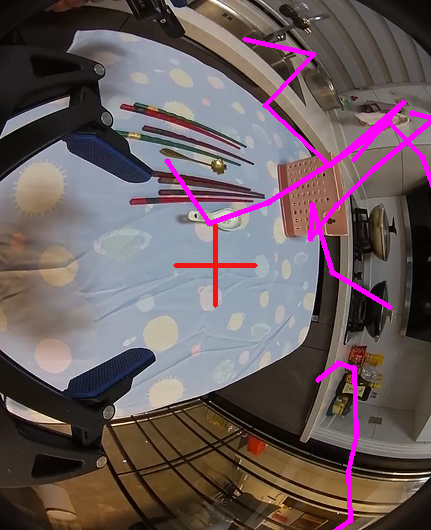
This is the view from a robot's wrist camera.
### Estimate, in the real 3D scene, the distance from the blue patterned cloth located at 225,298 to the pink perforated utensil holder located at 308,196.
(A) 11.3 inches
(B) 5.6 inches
A

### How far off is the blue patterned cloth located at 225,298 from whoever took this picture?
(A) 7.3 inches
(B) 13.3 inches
B

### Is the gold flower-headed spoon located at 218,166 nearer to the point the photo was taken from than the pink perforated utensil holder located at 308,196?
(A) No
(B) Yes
B

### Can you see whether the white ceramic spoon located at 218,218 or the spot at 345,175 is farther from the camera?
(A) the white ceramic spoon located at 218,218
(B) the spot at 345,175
B

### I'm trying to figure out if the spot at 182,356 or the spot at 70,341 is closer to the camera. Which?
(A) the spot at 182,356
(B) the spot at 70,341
B

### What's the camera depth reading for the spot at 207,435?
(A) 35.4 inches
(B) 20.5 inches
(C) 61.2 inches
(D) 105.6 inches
A

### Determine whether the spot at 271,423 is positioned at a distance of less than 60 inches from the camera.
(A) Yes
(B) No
A

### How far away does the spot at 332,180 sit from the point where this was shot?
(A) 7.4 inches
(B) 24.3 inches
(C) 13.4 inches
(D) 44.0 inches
C

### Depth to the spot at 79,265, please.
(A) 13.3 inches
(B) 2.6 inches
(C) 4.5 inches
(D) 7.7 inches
D

